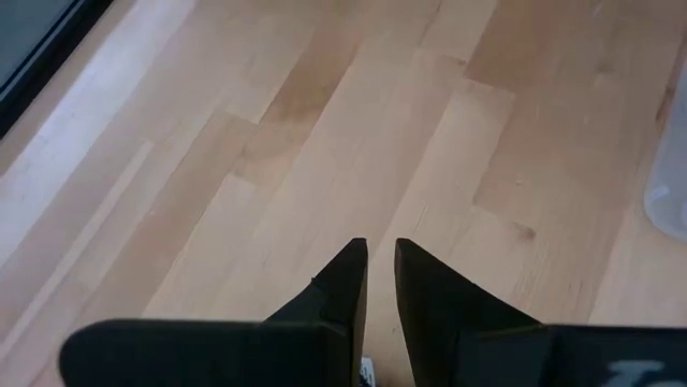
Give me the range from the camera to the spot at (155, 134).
It's about 31.8 centimeters away.
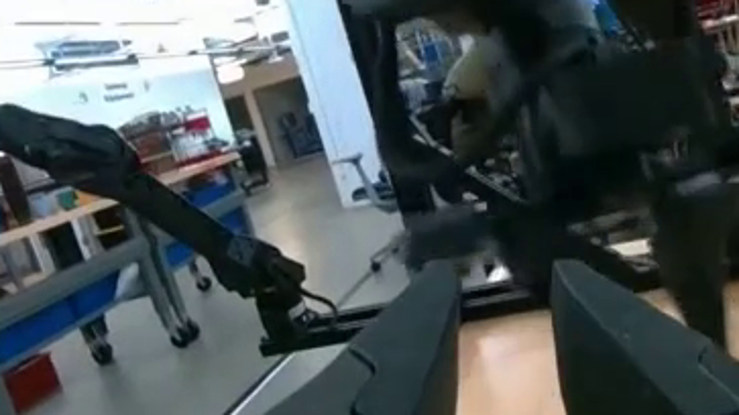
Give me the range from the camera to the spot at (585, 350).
It's about 8.6 centimeters away.
